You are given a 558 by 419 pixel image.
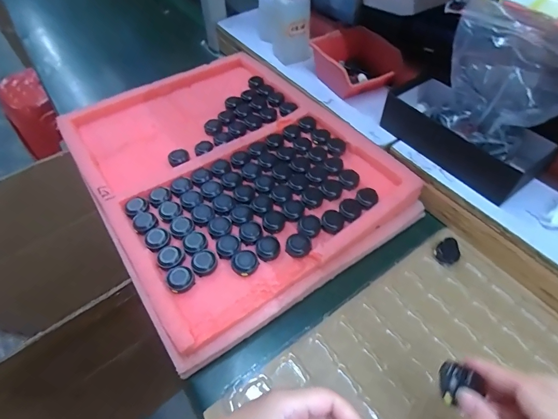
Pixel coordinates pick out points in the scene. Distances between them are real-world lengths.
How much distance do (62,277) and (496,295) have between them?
109.3 cm

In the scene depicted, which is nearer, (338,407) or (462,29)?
(338,407)

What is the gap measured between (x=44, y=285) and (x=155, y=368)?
19.26 inches

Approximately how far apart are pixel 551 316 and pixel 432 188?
7.75 inches

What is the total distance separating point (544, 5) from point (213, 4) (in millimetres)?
879

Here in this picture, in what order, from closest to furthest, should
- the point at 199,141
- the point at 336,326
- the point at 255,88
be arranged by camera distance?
the point at 336,326
the point at 199,141
the point at 255,88

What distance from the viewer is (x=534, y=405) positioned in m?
0.20

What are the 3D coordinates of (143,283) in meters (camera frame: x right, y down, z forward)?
(-0.153, 0.083, 0.382)

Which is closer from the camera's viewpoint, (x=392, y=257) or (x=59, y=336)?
(x=392, y=257)

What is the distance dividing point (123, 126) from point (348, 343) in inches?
18.68

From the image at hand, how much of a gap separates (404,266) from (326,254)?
116 millimetres

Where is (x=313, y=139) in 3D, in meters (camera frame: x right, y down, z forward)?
(0.053, -0.110, 0.527)

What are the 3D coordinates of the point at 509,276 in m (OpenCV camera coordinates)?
(0.285, 0.082, 0.418)

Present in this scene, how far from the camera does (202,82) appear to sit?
0.63 m

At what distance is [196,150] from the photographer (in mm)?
512

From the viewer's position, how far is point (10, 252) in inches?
34.20

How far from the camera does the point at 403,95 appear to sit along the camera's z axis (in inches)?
20.55

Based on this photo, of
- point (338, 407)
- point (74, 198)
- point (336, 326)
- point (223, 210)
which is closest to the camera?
point (338, 407)

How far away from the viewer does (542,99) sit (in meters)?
0.35

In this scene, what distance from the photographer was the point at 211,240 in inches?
16.59

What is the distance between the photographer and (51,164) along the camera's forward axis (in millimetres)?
796

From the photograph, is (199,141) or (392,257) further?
(199,141)

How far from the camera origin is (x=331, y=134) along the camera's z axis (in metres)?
0.53
